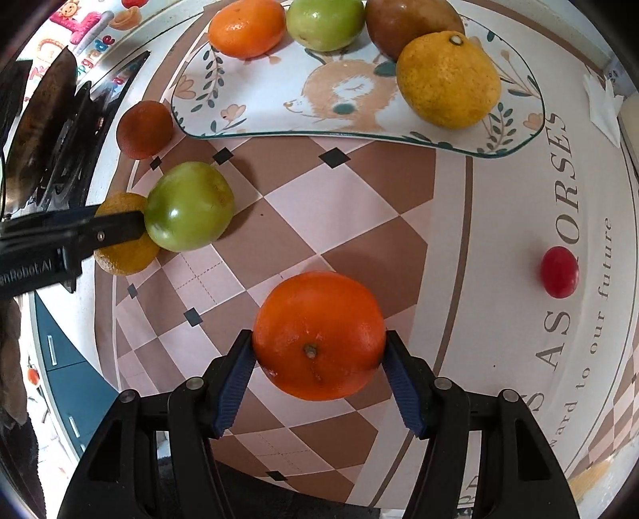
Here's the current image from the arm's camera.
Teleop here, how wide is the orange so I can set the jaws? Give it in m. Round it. 0.06
